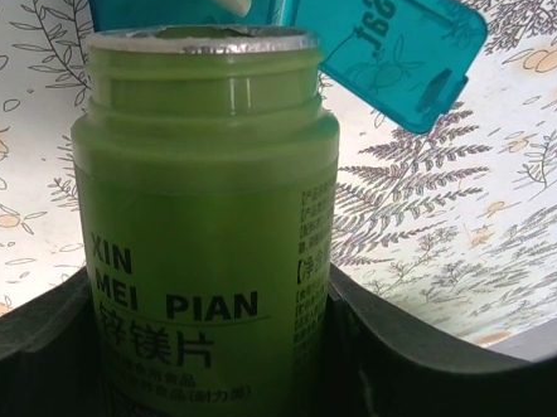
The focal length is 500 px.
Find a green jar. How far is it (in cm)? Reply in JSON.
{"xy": [207, 136], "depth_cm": 7.3}
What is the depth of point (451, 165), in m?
0.214
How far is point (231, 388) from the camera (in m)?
0.086
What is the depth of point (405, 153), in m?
0.200
